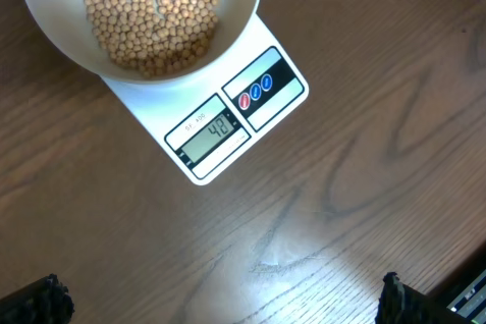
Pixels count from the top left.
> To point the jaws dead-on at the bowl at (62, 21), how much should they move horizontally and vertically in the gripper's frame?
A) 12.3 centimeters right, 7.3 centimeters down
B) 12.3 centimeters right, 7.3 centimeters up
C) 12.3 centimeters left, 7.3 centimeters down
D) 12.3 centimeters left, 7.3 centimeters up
D)
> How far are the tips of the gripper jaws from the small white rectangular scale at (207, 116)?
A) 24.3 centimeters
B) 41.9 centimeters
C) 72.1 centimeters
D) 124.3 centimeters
A)
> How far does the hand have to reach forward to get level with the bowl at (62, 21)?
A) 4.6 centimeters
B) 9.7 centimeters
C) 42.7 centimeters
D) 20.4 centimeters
D)
